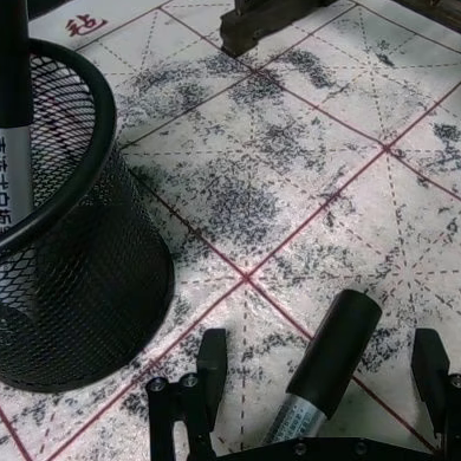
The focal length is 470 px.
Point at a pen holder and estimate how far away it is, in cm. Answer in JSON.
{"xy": [84, 267], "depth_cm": 13.3}
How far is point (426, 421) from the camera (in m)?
0.169
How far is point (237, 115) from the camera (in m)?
0.260
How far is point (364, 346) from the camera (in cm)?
17.7
